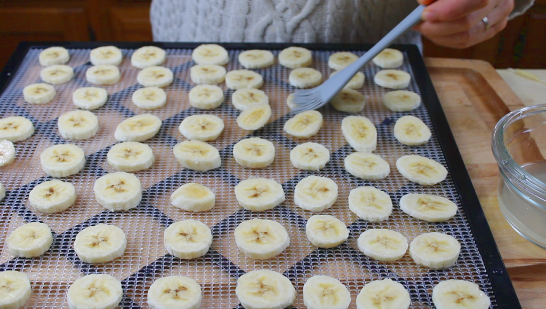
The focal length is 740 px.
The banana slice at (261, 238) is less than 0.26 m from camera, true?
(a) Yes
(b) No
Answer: b
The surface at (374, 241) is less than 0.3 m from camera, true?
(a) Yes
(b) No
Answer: b
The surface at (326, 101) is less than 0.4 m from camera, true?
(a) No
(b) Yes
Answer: a
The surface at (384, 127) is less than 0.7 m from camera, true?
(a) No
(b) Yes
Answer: b
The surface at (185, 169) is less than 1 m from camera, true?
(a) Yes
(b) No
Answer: a
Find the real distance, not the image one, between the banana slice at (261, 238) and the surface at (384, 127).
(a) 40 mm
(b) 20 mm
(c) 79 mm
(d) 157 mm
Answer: d
